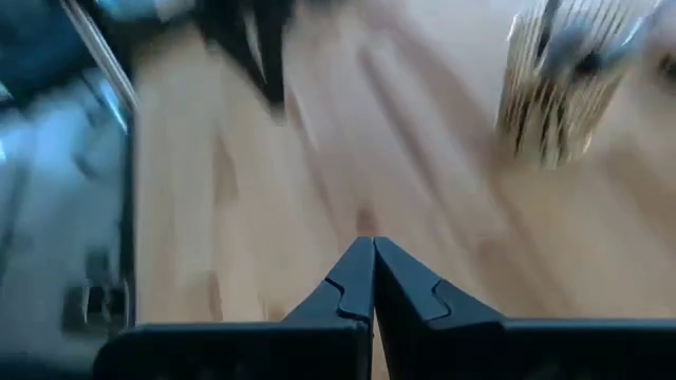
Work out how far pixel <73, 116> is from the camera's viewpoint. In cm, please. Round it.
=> Approximately 55 cm.
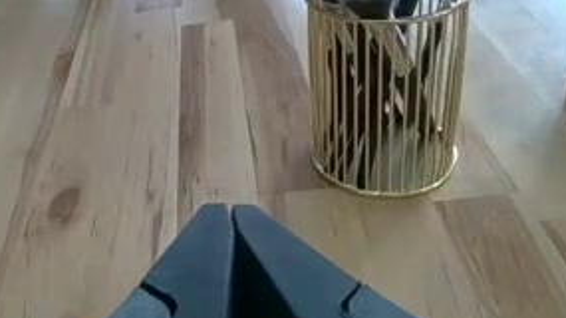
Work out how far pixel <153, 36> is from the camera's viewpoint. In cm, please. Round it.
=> Approximately 52 cm.
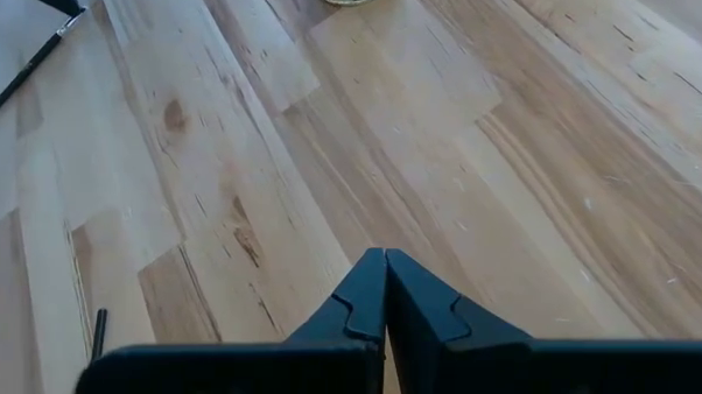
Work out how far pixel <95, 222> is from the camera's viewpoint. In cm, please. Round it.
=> Approximately 29 cm.
